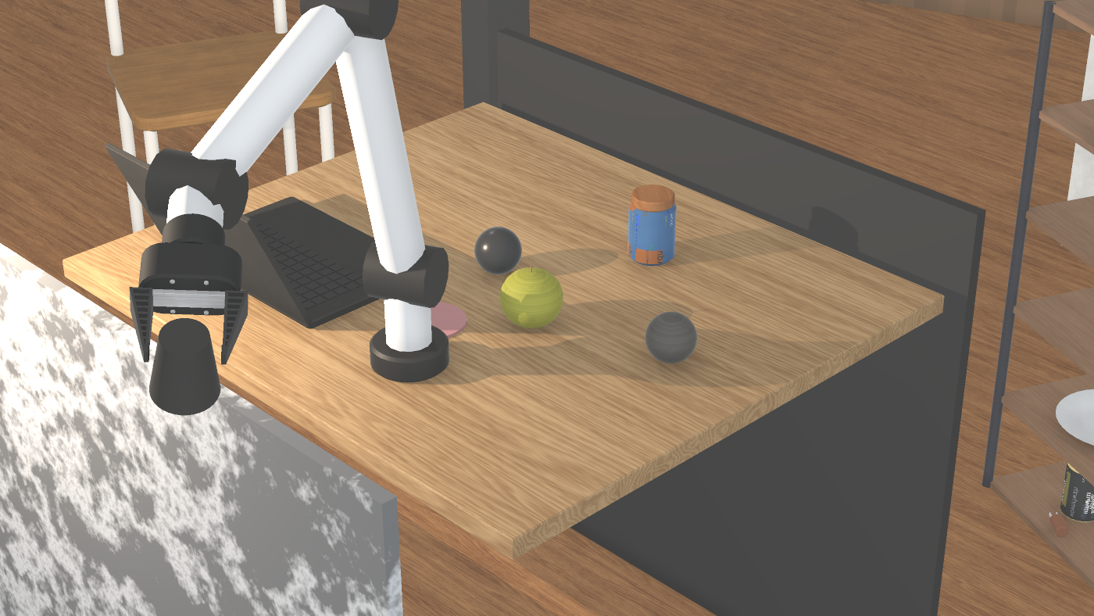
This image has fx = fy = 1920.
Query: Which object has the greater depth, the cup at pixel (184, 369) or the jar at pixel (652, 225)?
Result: jar
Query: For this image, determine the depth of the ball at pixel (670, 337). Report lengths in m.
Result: 2.43
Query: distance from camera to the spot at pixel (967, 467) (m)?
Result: 3.70
